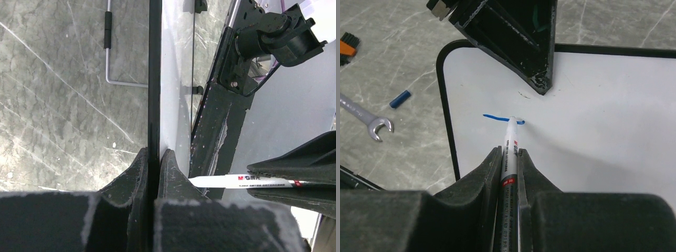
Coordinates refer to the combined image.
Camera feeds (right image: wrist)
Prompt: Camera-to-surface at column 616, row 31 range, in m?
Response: Around 0.452m.

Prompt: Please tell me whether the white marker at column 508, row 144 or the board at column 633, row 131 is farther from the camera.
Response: My answer is the board.

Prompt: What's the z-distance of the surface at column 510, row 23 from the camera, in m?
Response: Roughly 0.145m.

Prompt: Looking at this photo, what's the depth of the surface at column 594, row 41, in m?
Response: Maybe 0.449m.

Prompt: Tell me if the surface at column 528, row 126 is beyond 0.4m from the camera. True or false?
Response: False.

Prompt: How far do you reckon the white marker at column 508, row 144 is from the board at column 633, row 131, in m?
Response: It's about 0.113m.

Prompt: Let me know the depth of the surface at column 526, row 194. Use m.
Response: 0.078m or so.

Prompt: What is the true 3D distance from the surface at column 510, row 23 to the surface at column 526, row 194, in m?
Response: It comes to 0.111m.

